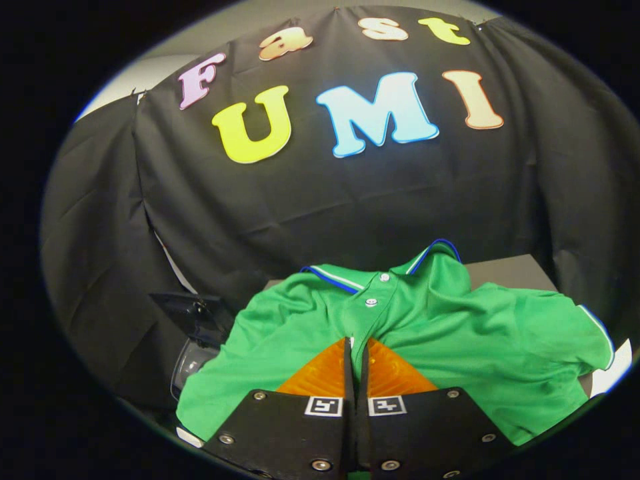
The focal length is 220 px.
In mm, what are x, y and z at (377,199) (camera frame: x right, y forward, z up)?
(186, 702, 159)

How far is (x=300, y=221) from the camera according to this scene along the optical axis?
31.57 inches

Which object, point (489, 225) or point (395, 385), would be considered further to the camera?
point (489, 225)

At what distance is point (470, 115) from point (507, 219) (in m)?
0.45

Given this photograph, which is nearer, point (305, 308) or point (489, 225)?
point (305, 308)

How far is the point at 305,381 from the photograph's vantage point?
0.09 metres

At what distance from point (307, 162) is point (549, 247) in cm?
96.8

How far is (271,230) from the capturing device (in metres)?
0.83

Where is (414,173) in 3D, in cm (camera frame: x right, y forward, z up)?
(29.1, 62.1, 24.8)

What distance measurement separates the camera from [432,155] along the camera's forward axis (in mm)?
572

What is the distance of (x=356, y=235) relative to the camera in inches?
30.80

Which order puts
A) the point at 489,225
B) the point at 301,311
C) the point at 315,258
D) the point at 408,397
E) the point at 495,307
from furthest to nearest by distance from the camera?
the point at 315,258, the point at 489,225, the point at 301,311, the point at 495,307, the point at 408,397

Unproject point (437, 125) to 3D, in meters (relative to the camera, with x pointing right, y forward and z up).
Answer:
(0.337, 0.515, 0.419)

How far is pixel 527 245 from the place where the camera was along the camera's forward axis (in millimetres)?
585

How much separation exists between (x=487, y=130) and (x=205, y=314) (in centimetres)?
96.3

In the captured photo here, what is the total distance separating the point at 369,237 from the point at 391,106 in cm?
52.9

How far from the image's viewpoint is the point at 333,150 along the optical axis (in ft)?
2.21

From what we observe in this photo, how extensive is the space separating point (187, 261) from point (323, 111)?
91.1 centimetres

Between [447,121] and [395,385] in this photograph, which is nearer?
[395,385]

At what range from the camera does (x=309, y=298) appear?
24.6cm

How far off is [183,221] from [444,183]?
1.03m

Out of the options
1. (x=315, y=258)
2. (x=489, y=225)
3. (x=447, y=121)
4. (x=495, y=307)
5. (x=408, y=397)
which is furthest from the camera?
(x=315, y=258)

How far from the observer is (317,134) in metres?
0.66
